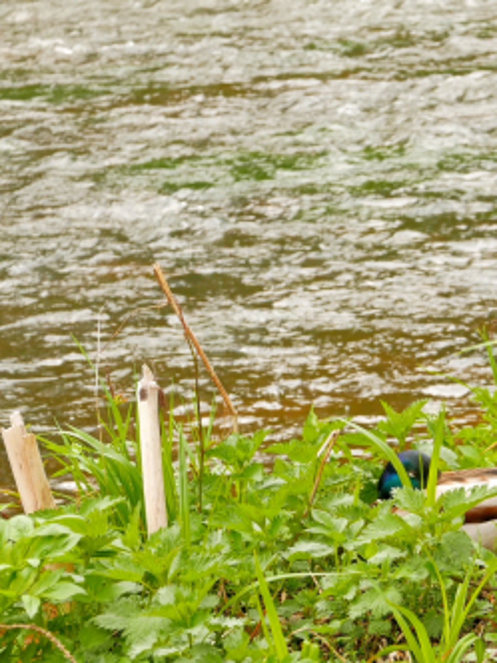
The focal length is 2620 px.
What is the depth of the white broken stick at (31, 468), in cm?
557.4
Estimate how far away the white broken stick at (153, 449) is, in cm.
553.1
